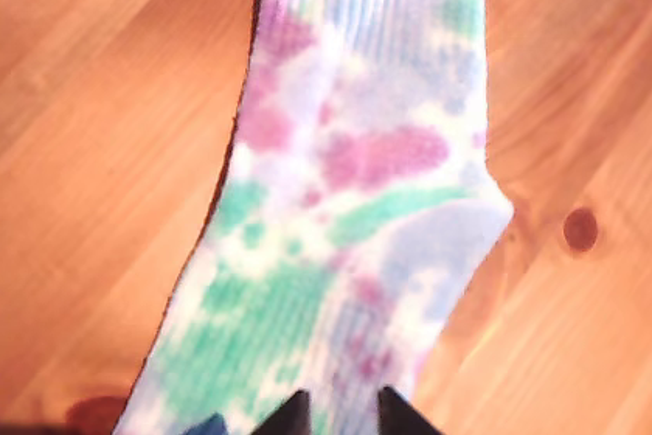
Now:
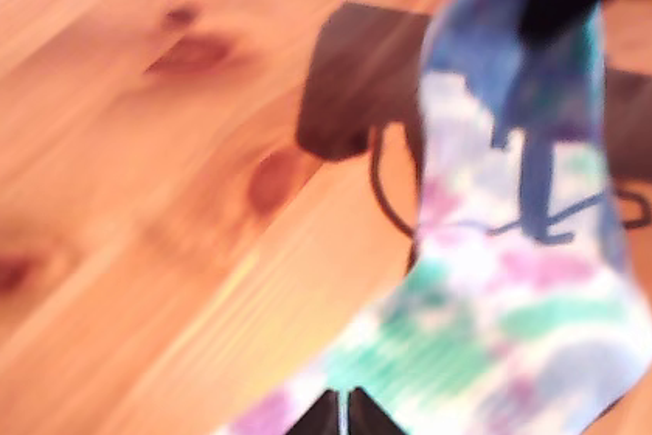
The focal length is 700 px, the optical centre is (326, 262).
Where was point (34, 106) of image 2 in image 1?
[141, 130]
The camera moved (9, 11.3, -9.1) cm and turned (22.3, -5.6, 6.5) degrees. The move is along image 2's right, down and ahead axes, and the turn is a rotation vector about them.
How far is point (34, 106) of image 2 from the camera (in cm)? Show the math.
Same point in image 1: (141, 130)
Lens distortion: small
Corrected for the turn = (141, 130) rotated by (-22.3, 5.6, -6.5) degrees = (214, 423)
Disparity in y = 423 - 106 = 317 px
Pixels from centre = 423 - 262 = 161 px
Depth = (focal length * move down - pixels from centre * move ahead) / disparity = (700 * 11.3 - 161 * (-9.1)) / 317 = (7910 - (-1465.1)) / 317 = 9375.1 / 317 = 29.6 cm
